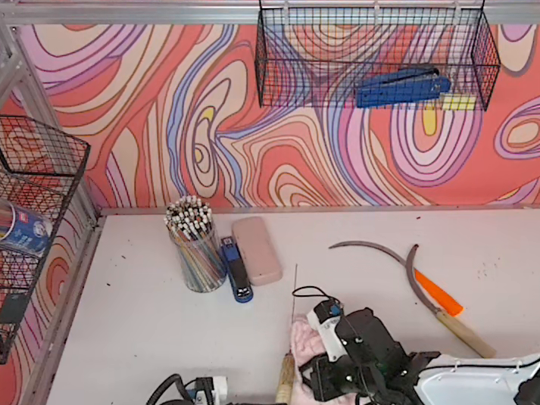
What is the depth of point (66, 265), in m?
1.172
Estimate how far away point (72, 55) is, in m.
0.985
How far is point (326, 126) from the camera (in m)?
1.118
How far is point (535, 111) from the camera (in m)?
1.091
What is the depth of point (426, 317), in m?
1.057
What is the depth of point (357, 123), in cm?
111.7
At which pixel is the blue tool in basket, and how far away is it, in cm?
(427, 84), 87.4 cm
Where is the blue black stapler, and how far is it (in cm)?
(235, 266), 107.9 cm
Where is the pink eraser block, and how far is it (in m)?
(259, 248), 1.124 m
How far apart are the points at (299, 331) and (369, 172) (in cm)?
42.9
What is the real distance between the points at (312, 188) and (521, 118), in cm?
45.5
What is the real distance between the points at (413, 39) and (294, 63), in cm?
22.0
